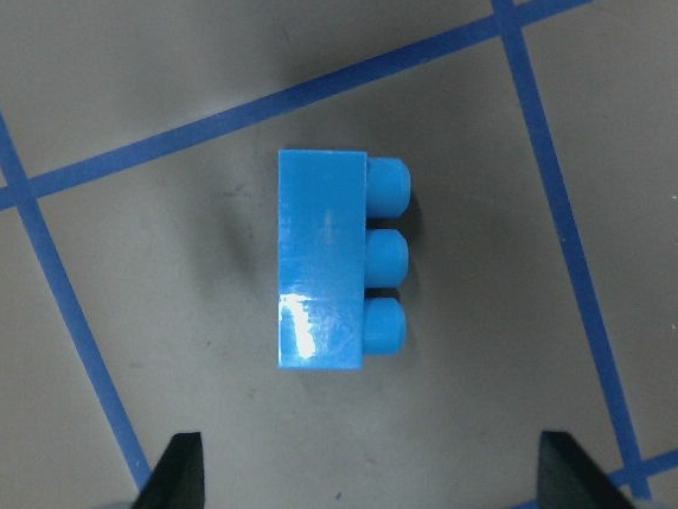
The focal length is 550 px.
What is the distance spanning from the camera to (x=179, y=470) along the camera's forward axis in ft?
0.41

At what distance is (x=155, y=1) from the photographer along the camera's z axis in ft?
0.80

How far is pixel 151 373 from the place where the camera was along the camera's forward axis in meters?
0.27

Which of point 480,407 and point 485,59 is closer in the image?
point 485,59

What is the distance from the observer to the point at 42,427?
0.27 metres

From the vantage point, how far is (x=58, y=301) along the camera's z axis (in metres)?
0.26

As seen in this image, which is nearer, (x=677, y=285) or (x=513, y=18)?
(x=513, y=18)

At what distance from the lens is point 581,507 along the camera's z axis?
12.1 centimetres

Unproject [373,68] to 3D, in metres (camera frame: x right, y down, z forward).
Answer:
(0.016, -0.085, 0.250)

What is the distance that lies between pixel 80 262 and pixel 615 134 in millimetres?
261

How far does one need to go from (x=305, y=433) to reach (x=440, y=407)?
6.9cm

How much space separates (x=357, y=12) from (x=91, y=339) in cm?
19.8

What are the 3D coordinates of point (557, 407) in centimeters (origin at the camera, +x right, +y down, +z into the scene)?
(11.1, 7.8, 28.2)

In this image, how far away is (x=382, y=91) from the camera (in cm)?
25.2

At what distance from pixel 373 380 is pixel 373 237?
79 mm

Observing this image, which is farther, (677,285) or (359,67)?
(677,285)

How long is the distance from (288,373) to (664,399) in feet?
0.63

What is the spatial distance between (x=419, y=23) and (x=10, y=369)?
0.835 feet

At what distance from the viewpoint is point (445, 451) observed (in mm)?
284

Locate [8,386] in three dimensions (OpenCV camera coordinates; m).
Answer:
(-0.161, 0.064, 0.267)

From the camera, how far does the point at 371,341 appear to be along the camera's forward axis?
0.24 meters
